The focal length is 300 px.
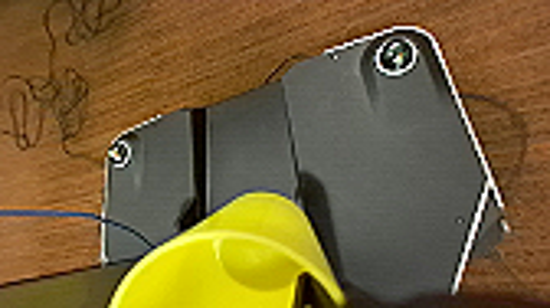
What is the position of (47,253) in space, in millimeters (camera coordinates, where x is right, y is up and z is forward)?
(-780, -345, 1014)

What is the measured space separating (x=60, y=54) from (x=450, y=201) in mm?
1300

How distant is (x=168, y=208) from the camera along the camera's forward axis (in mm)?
537

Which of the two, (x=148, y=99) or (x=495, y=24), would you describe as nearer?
(x=495, y=24)

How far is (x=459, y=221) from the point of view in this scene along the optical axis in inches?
13.59

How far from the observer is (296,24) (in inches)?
29.43

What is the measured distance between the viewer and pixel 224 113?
60.0 centimetres

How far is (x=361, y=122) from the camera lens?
0.428 meters

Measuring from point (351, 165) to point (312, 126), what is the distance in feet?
0.288

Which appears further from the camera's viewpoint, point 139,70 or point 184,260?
point 139,70

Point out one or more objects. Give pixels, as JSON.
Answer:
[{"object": "smooth yellow bowl", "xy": [234, 257]}]

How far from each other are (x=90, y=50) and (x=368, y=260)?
1.109 metres

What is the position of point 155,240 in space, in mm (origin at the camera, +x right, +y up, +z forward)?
(-213, -156, 529)

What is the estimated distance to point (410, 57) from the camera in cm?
41.6

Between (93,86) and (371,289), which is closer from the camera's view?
(371,289)

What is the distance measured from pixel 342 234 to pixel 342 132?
0.145 m

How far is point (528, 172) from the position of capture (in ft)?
1.751

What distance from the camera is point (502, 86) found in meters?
0.551
